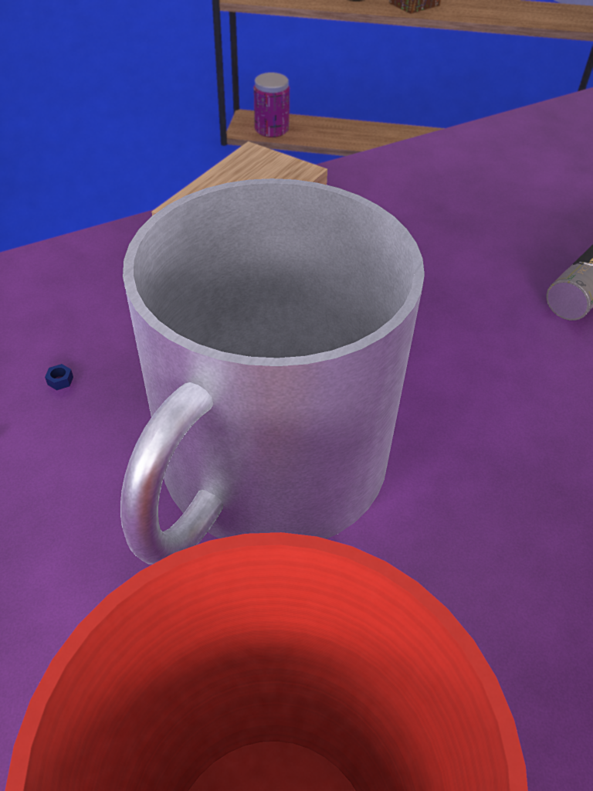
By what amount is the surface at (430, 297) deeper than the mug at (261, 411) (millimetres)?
150 millimeters

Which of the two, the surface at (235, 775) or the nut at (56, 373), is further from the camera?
the nut at (56, 373)

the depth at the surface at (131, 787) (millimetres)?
163 millimeters

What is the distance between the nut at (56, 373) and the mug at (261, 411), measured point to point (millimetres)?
142 millimeters

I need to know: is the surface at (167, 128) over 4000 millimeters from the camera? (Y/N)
N

